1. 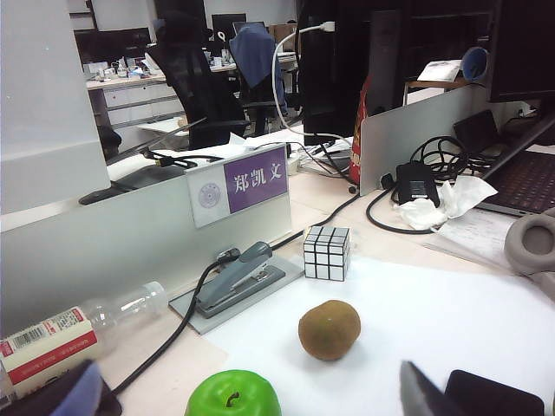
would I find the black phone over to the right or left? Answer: right
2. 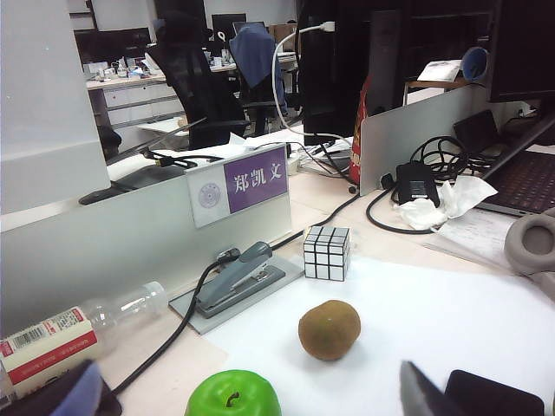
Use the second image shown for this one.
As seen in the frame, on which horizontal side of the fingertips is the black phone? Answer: right
